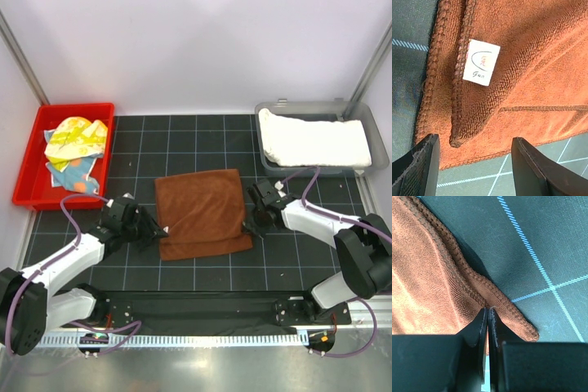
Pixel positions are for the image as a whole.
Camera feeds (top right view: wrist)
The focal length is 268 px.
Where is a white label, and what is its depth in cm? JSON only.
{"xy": [484, 62], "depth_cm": 15.6}
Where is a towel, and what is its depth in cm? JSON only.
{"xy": [555, 34], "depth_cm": 17.4}
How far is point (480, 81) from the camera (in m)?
0.159
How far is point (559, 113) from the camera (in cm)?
26.9
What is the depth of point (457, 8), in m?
0.147
